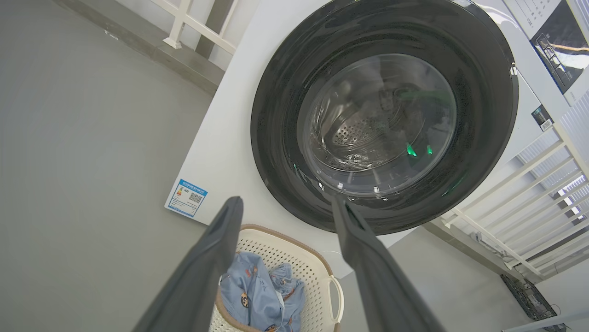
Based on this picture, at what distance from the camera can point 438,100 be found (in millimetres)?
416

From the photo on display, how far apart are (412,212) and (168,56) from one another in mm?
1188

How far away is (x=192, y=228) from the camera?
575mm

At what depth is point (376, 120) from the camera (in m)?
0.460

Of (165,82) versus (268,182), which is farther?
(165,82)

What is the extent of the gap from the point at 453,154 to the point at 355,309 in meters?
0.549

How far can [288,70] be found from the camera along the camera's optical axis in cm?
34.6

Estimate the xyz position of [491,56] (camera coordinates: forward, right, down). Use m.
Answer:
(0.330, 0.300, -0.160)

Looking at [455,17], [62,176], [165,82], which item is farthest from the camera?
[165,82]

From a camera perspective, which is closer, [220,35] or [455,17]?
[455,17]

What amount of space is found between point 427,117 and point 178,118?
815mm

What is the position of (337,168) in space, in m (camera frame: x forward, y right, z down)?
(0.527, 0.100, 0.015)

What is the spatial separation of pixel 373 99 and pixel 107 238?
59.6 centimetres

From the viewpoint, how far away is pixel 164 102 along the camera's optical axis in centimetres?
87.4

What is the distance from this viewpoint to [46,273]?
35.3 centimetres

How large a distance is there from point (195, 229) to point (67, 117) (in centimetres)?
46.2

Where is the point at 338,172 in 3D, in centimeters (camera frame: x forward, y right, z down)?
(53.1, 10.3, 2.6)

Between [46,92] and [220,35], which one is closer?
[46,92]

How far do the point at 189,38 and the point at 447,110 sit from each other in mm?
1199

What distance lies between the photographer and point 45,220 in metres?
0.401

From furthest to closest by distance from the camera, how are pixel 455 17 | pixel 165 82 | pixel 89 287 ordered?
pixel 165 82, pixel 89 287, pixel 455 17

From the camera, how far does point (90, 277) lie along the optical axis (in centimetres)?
38.7

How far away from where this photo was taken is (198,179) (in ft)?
1.633
